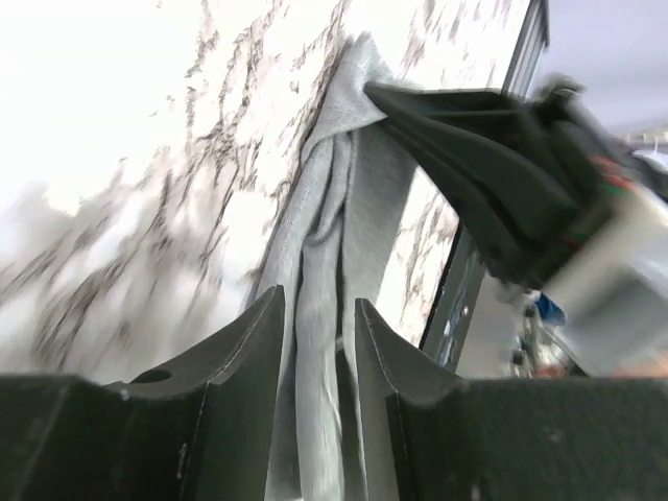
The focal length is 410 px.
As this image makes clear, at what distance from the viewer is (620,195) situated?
0.484ft

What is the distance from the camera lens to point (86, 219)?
12.6cm

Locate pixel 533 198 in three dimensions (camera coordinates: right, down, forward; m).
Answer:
(0.079, -0.023, 0.164)

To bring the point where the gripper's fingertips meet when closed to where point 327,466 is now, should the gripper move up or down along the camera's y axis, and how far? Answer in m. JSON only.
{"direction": "down", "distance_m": 0.078}

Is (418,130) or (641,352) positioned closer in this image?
(641,352)

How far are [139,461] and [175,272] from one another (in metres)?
0.12

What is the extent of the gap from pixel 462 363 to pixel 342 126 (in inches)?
16.56

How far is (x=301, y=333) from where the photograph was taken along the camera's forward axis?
20.0cm

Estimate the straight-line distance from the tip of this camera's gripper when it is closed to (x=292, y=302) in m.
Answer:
0.05

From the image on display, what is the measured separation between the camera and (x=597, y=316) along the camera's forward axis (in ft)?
0.42

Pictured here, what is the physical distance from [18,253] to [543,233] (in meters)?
0.18

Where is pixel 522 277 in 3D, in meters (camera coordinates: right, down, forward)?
(0.082, 0.010, 0.179)

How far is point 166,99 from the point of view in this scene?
143mm

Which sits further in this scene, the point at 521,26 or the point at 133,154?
the point at 521,26

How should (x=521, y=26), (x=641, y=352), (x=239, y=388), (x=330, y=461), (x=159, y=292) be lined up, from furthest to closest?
1. (x=521, y=26)
2. (x=330, y=461)
3. (x=159, y=292)
4. (x=641, y=352)
5. (x=239, y=388)

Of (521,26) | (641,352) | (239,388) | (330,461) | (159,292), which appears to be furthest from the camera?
(521,26)

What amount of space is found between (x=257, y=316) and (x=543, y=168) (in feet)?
0.45

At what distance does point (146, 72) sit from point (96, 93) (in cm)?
1.9

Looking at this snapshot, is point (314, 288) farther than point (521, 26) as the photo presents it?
No

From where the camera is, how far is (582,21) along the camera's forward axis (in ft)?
2.01

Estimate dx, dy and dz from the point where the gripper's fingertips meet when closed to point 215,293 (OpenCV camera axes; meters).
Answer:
(-0.046, -0.002, 0.026)

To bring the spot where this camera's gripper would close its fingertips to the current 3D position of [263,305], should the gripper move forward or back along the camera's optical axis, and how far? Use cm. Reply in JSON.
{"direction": "back", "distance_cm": 1.8}

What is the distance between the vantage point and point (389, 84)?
0.24 metres

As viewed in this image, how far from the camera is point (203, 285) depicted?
0.552ft

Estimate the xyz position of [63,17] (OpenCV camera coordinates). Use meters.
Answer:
(-0.077, -0.067, 0.114)

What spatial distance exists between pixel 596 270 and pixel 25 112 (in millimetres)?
187

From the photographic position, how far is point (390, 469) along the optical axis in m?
0.06
